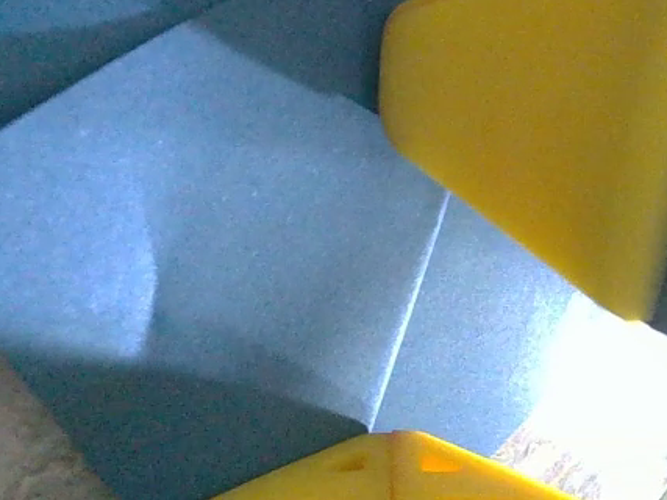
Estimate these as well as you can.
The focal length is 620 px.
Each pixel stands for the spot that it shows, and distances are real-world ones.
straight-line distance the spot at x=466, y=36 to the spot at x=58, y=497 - 6cm
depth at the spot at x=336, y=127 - 7cm
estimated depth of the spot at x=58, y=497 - 7cm
